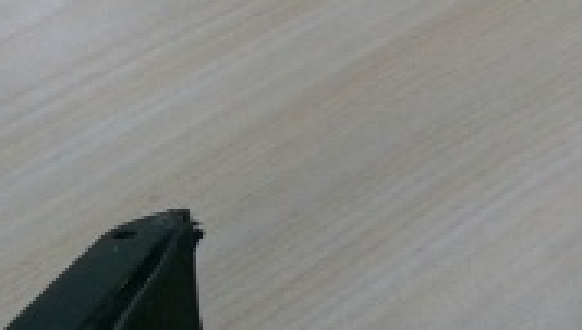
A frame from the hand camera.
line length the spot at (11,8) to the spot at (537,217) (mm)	147
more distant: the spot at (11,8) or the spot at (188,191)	spot at (11,8)
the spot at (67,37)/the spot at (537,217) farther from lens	spot at (67,37)
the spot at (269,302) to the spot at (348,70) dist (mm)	64
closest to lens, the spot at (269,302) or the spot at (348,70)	spot at (269,302)
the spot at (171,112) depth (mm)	179
